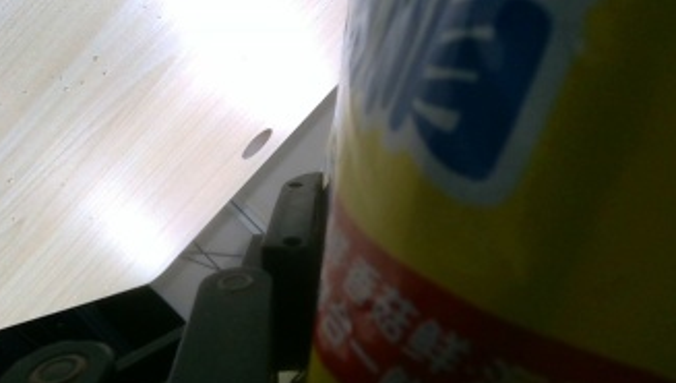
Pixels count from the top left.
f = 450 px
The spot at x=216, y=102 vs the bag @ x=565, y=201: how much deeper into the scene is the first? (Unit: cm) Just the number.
34.8

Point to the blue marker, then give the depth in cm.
not in frame

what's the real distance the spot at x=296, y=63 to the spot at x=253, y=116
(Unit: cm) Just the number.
7.8

